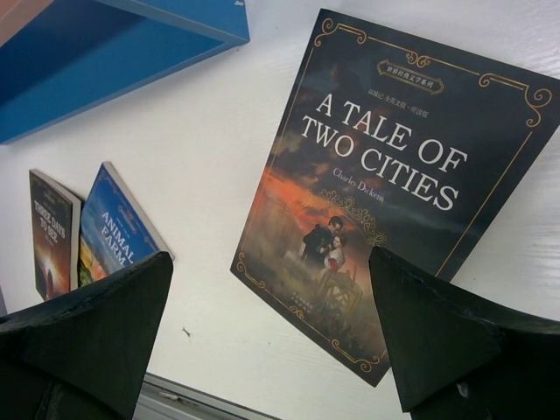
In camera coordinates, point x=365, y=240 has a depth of 22 cm.
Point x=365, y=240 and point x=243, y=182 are 12 cm apart.
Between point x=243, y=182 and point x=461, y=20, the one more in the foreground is point x=461, y=20.
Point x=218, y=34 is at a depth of 24 cm.
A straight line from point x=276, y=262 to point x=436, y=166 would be 13 cm long.
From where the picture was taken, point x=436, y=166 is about 19 cm away.
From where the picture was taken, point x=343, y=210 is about 22 cm away.
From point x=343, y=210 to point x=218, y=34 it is 15 cm.
